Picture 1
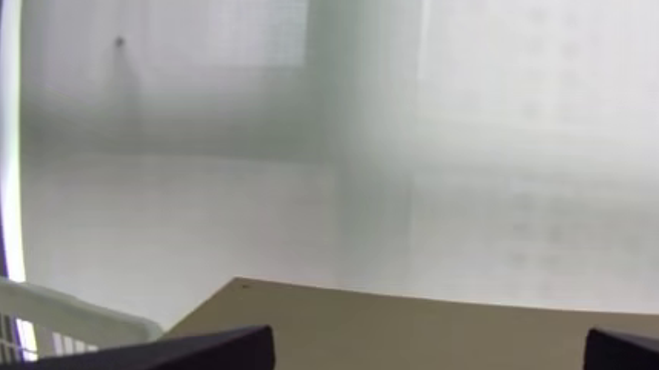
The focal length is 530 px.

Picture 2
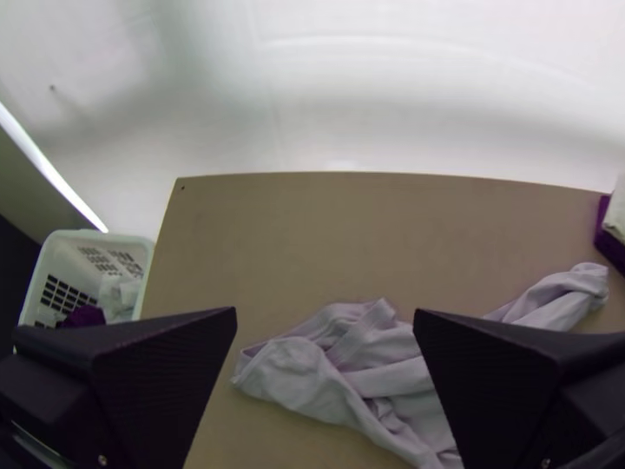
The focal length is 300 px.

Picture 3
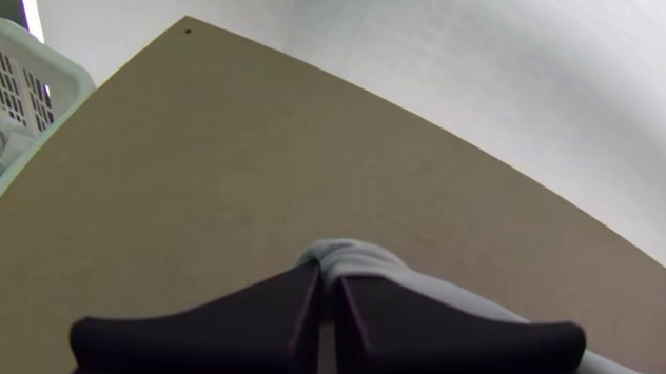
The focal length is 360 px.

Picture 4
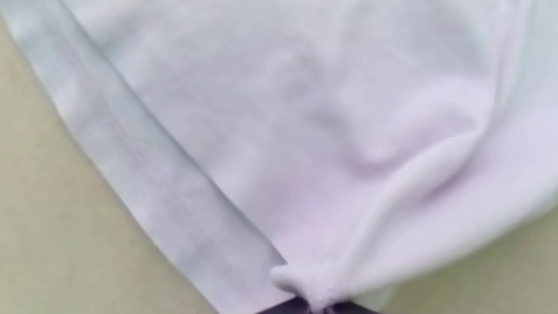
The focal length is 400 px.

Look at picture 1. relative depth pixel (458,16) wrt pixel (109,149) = -12.4 cm.
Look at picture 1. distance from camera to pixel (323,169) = 61.2 cm.
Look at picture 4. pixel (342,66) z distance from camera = 15.6 cm.
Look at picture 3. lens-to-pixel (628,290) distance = 33.9 cm.
